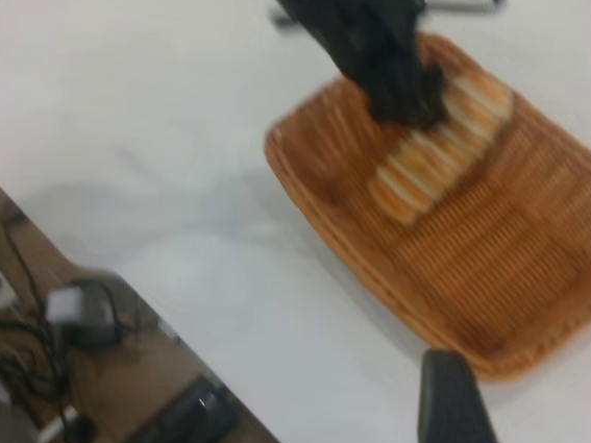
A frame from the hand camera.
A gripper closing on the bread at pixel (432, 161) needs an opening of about 2.0in.
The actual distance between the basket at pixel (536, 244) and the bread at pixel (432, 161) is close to 4.7in.
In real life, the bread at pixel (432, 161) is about 5.7in long.
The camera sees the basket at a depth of 21.9in.
